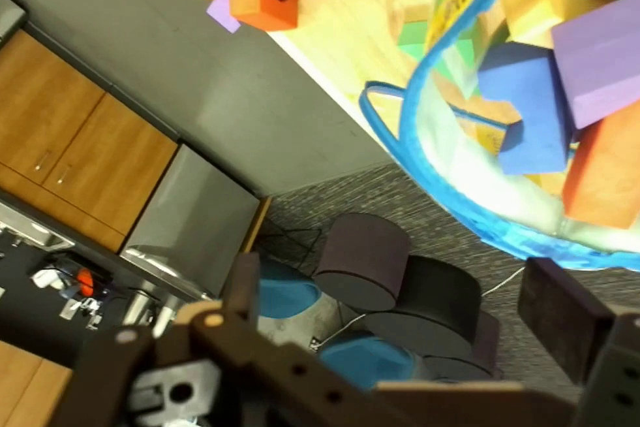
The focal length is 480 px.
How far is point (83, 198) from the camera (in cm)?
227.4
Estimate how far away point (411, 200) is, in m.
2.226
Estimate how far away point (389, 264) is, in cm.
236.6
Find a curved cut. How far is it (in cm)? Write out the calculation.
Location: (537, 119)
Endpoints: (508, 43), (544, 173)
Apparent size = √((544 − 508)² + (173 − 43)²) = 135 px
Real size ≈ 8.3 cm
Depth = focal length × real size ÷ apparent size = 480 × 8.3 ÷ 135 = 29.5 cm
